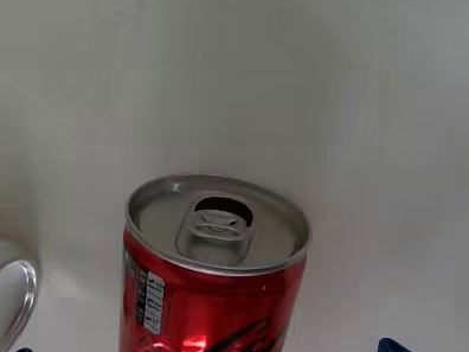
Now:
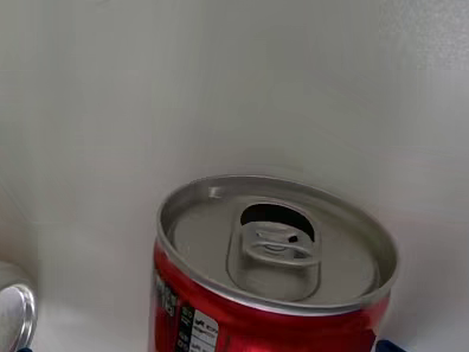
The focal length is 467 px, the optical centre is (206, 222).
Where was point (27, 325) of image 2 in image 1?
[30, 295]
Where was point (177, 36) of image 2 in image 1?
[150, 59]
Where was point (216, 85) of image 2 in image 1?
[182, 100]
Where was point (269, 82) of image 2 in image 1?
[224, 99]
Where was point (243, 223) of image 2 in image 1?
[195, 211]
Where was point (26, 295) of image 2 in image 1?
[29, 270]
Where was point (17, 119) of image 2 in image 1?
[22, 122]
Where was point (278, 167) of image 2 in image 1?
[234, 168]
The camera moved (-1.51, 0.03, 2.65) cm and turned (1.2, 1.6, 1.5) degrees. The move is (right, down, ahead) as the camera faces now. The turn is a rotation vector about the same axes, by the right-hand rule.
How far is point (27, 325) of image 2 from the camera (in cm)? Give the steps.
Match in image 1: (30, 295)
Lens distortion: small
Corrected for the turn = (30, 295) rotated by (-1.2, -1.6, -1.5) degrees = (16, 311)
Parallax in y = 311 - 325 = -14 px
Pixels from centre = 311 - 222 = 89 px
Depth = (focal length * move down - pixels from centre * move ahead) / parallax = (467 * 0.03 - 89 * 2.65) / (-14) = (14.01 - 235.85) / (-14) = -221.84 / (-14) = 15.8 cm
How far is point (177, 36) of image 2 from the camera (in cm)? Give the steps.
Match in image 1: (150, 59)
Lens distortion: small
Corrected for the turn = (150, 59) rotated by (-1.2, -1.6, -1.5) degrees = (133, 71)
Parallax in x = 133 - 177 = -44 px
Pixels from centre = 133 - 206 = -73 px
Depth = (focal length * move right - pixels from centre * move ahead) / parallax = (467 * (-1.51) - (-73) * 2.65) / (-44) = (-705.17 - (-193.45)) / (-44) = -511.72 / (-44) = 11.6 cm
